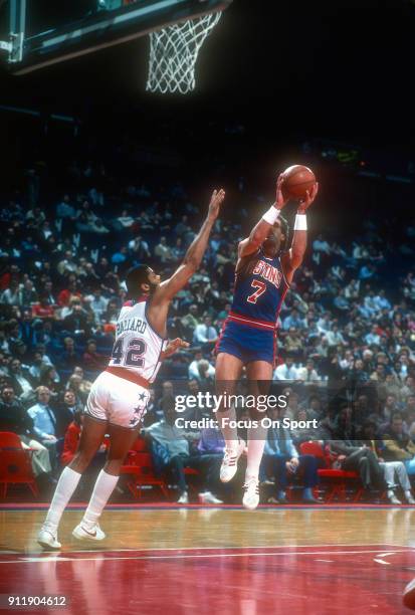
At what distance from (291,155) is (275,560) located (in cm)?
2004

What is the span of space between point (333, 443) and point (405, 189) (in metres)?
17.0

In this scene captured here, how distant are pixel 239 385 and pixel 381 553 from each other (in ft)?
20.7

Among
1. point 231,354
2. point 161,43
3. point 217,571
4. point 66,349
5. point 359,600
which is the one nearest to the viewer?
point 359,600

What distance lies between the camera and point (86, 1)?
923cm

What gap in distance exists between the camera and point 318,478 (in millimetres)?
13133

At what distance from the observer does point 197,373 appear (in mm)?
14703

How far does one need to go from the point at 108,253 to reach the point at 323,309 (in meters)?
5.29

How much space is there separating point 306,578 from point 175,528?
11.1 feet

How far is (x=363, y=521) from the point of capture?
1059 cm

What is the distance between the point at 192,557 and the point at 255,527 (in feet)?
9.29

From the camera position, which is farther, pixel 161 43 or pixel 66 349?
pixel 66 349

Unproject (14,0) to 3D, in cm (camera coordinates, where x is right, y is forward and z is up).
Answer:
(-186, 824, 296)

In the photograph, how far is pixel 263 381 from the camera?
711cm

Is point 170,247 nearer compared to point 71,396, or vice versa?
point 71,396

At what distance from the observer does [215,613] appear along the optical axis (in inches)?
175

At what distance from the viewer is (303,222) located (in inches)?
275

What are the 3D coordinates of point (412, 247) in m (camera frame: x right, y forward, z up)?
(6.11, 25.50, 1.78)

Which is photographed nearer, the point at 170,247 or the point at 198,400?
the point at 198,400

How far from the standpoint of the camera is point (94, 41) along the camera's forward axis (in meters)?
7.82

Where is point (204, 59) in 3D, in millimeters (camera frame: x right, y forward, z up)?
(-82, 23141, 6704)

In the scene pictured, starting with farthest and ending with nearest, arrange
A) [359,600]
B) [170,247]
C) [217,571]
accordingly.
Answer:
[170,247] > [217,571] > [359,600]

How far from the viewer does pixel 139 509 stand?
11.0 m
